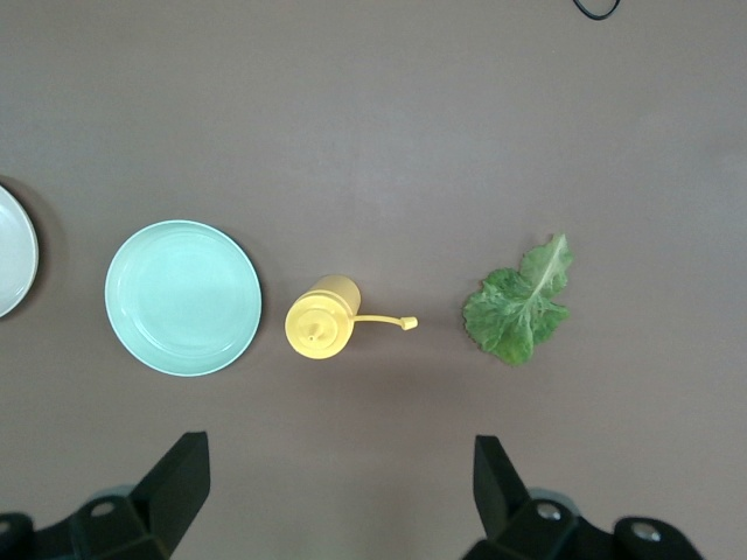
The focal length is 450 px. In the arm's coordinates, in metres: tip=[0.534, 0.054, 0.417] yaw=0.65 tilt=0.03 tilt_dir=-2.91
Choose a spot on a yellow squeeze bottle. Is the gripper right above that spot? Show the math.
Yellow squeeze bottle: at (320, 320)
Going straight down, the gripper lands at: (374, 294)
Gap right in the image ~ -0.045 m
Gap up in the image ~ 0.000 m
Image right, in the arm's axes = (cos(yaw), sin(yaw)) = (cos(0.65), sin(0.65)) = (0.796, 0.605)
Image up, in the arm's axes = (-sin(yaw), cos(yaw)) = (-0.605, 0.796)
Move = gap right * image right + gap up * image up = -0.045 * (0.796, 0.605) + 0.000 * (-0.605, 0.796) = (-0.036, -0.027) m
New position = tip + move = (0.534, 0.054) + (-0.036, -0.027) = (0.498, 0.027) m
Distance to move = sqrt((-0.036)**2 + (-0.027)**2) = 0.045 m
Lined up (within 0.02 m)? 0.045 >= 0.02, so no
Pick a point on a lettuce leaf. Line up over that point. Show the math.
Lettuce leaf: at (511, 315)
Going straight down, the gripper lands at: (374, 294)
Gap right in the image ~ 0.171 m
Gap up in the image ~ -0.025 m
Image right, in the arm's axes = (cos(yaw), sin(yaw)) = (cos(0.65), sin(0.65)) = (0.796, 0.605)
Image up, in the arm's axes = (-sin(yaw), cos(yaw)) = (-0.605, 0.796)
Move = gap right * image right + gap up * image up = 0.171 * (0.796, 0.605) + (-0.025) * (-0.605, 0.796) = (0.151, 0.084) m
New position = tip + move = (0.534, 0.054) + (0.151, 0.084) = (0.685, 0.138) m
Distance to move = sqrt(0.151**2 + 0.084**2) = 0.173 m
Lined up before the move (within 0.02 m)? 0.173 >= 0.02, so no
